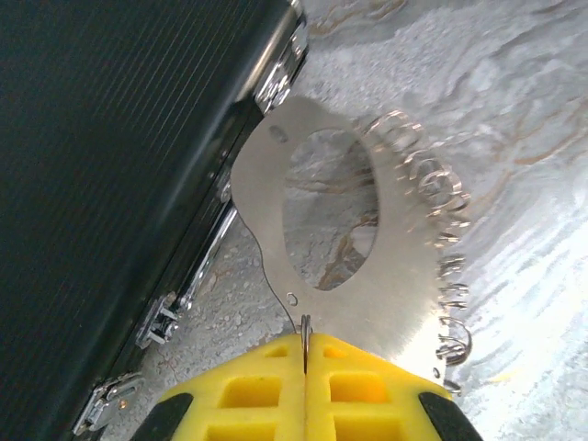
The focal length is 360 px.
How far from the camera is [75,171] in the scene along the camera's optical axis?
0.610ft

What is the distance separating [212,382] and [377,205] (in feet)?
0.593

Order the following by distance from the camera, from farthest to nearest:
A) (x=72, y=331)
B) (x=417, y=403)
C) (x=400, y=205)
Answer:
(x=400, y=205)
(x=72, y=331)
(x=417, y=403)

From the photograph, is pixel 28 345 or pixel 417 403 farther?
pixel 28 345

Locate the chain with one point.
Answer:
(450, 266)

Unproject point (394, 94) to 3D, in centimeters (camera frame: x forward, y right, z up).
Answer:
(24.1, 6.4, 8.5)

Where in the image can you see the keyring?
[395, 277]

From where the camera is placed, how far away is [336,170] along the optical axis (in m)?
0.238

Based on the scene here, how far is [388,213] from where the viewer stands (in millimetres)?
219

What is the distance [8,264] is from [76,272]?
39 millimetres

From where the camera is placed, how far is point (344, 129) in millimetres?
237

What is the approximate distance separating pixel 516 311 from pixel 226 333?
17.8cm

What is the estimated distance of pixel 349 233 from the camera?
0.757 ft

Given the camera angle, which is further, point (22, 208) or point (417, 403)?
point (22, 208)

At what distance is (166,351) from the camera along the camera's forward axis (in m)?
0.234

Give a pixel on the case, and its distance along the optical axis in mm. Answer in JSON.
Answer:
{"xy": [110, 184], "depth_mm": 182}

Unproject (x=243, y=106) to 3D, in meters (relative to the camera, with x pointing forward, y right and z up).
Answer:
(0.188, -0.028, 0.060)

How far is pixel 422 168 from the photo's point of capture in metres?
0.227

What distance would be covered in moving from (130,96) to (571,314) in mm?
277

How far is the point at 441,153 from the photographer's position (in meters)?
0.231
